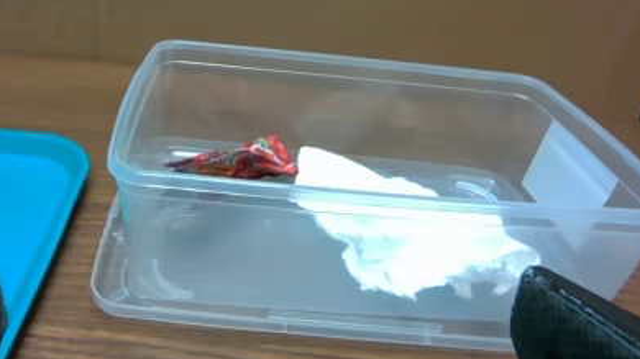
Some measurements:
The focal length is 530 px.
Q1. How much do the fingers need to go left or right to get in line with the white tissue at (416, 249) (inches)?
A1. For the white tissue at (416, 249): 3.5 inches right.

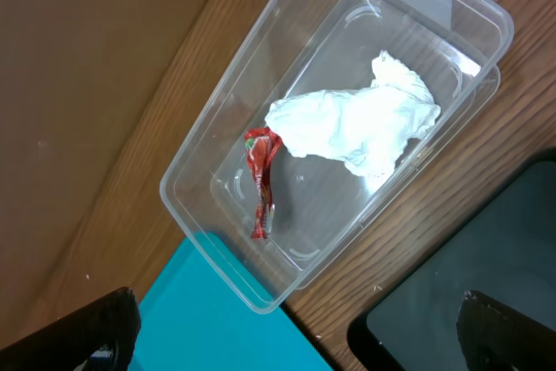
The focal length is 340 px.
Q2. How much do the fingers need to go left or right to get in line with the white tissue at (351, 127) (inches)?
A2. For the white tissue at (351, 127): 2.1 inches right.

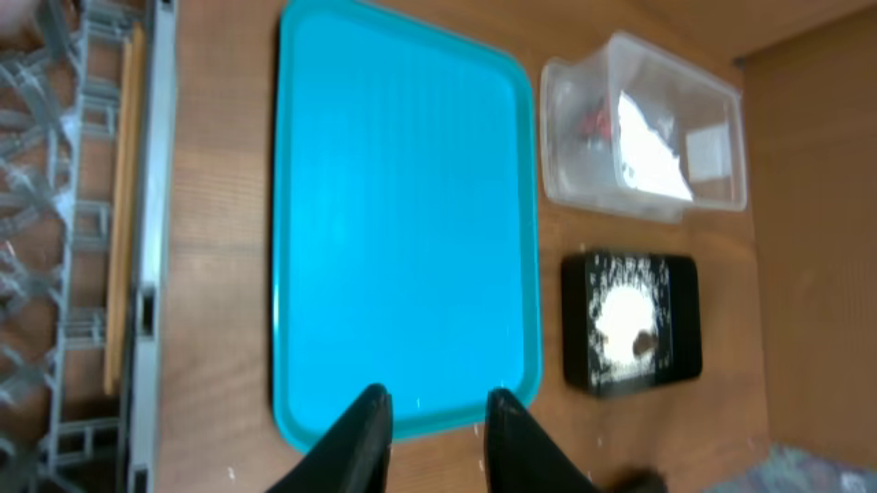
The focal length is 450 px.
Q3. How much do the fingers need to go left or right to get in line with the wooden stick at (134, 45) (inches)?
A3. For the wooden stick at (134, 45): 8.3 inches left.

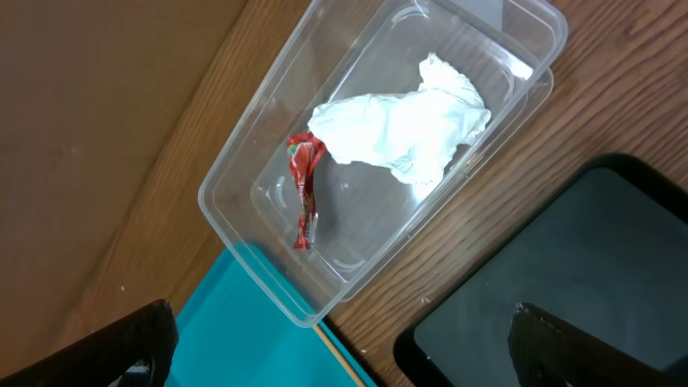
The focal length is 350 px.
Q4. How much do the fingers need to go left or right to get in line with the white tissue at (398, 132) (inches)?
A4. For the white tissue at (398, 132): 2.1 inches right.

